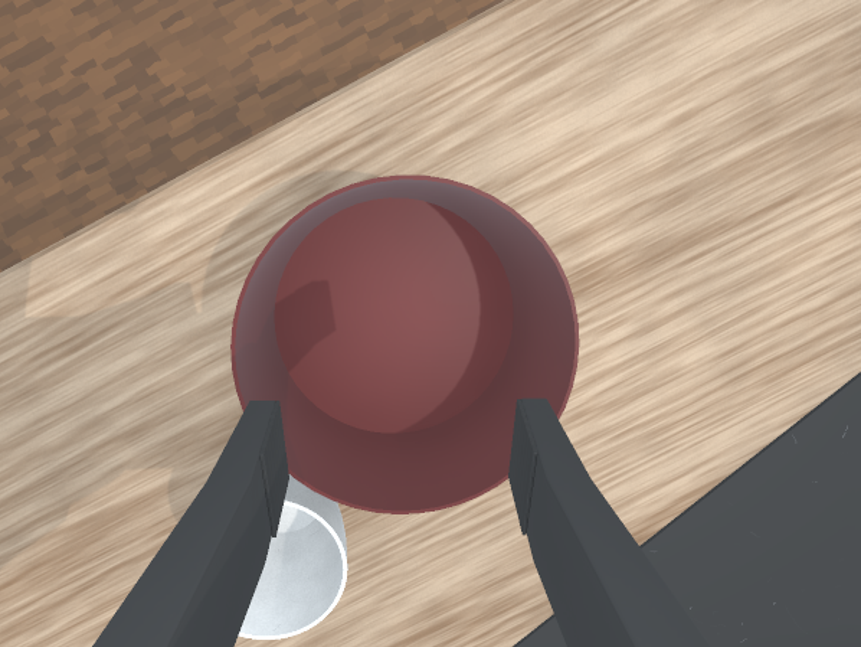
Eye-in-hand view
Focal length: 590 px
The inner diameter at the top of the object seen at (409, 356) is 103 mm.
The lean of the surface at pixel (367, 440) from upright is 7 deg.
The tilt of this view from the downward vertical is 14 deg.
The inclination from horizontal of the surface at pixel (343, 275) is 0 deg.
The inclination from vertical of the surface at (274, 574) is 12 deg.
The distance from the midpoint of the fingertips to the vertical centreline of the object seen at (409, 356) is 8 mm.
